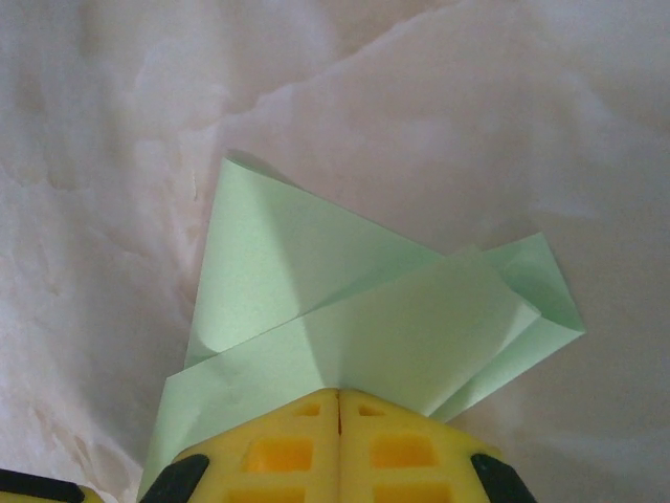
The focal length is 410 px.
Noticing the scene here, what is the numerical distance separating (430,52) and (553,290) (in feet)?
0.145

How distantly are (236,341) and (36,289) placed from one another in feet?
0.381

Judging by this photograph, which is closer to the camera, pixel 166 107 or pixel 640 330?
pixel 640 330

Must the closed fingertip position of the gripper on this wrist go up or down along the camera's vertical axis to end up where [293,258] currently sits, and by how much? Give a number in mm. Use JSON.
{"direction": "up", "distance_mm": 35}

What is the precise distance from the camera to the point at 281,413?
78 mm

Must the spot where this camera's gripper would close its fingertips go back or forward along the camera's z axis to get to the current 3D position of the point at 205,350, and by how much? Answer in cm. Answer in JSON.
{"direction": "forward", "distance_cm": 2.2}

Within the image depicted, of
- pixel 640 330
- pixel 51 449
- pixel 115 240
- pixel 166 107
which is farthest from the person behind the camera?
pixel 51 449

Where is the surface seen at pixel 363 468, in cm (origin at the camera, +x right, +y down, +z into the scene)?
(0.4, 3.1, 6.0)

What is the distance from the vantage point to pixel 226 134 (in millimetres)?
97

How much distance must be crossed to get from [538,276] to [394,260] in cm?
2.5

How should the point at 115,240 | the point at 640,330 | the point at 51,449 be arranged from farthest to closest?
the point at 51,449 → the point at 115,240 → the point at 640,330

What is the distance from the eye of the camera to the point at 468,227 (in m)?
0.071

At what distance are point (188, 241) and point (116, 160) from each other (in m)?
0.037

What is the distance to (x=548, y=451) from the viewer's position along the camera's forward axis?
0.072 m

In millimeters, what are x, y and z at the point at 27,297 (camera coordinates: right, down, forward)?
(-132, 18, 175)

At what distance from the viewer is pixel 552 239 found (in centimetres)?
6.5

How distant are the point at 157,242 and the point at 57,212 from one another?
58 mm

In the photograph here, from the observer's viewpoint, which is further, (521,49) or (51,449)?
(51,449)

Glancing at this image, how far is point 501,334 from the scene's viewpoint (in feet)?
0.231

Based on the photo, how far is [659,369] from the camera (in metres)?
0.061

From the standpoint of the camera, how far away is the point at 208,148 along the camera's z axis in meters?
0.100

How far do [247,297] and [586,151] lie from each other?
76 mm

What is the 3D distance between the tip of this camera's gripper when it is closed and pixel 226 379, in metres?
0.035

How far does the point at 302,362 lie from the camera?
3.79 inches

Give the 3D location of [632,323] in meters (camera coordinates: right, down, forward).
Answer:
(0.045, 0.010, 0.061)

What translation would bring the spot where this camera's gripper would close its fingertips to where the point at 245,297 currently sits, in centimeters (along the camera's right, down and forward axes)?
(-2.3, -2.5, 0.9)

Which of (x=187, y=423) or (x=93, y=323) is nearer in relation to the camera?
(x=187, y=423)
